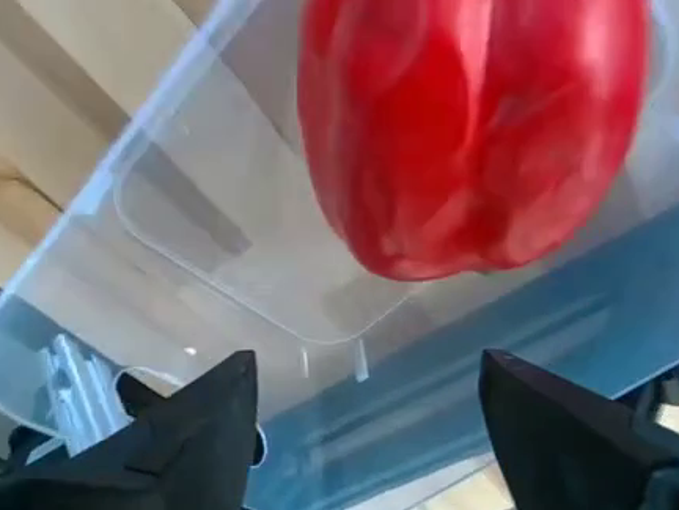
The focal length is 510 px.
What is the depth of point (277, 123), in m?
0.170
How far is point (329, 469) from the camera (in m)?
0.251
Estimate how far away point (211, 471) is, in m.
0.072
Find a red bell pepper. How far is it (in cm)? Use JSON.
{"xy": [470, 96], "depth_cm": 9.5}
